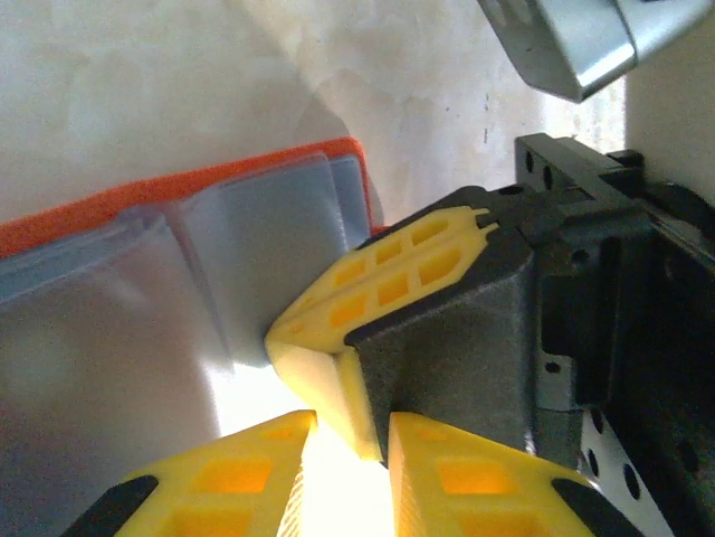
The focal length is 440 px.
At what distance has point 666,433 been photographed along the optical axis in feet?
0.255

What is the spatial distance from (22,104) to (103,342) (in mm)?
45

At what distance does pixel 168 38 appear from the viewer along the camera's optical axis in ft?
0.297

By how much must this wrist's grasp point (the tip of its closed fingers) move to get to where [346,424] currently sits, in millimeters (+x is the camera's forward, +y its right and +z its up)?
(3, -2, 1)

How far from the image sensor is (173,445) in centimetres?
9.9

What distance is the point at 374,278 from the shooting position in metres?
0.105

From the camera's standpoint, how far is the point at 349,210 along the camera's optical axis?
0.438ft

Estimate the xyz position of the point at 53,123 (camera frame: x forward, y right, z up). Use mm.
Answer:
(79, -54, 27)

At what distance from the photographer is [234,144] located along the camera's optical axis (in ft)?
0.346

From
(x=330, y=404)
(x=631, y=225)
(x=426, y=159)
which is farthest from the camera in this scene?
(x=426, y=159)

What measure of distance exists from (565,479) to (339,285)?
0.067 meters

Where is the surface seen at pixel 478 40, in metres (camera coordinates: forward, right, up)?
(0.176, 0.052, 0.093)

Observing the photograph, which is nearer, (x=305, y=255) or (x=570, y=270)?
(x=570, y=270)

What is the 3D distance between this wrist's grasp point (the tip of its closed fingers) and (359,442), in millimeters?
5

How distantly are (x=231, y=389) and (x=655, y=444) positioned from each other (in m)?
0.095

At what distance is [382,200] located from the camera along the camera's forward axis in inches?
5.87

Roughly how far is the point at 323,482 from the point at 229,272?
3.40 inches

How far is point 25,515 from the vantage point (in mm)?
78

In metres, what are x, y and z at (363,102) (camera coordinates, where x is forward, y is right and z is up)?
(0.135, 0.004, 0.052)

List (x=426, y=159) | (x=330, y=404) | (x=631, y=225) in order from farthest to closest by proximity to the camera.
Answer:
(x=426, y=159) > (x=330, y=404) > (x=631, y=225)

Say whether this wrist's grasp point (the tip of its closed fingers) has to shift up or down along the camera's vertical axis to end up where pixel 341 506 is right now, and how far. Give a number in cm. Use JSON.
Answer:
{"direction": "down", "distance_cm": 5.2}

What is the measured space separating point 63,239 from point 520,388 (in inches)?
3.63

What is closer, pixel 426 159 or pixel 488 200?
pixel 488 200

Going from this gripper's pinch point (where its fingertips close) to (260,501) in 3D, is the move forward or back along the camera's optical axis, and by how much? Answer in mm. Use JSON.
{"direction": "back", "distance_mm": 35}

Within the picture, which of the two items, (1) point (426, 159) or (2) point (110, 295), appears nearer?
(2) point (110, 295)

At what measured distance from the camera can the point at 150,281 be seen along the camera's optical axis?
9.2cm
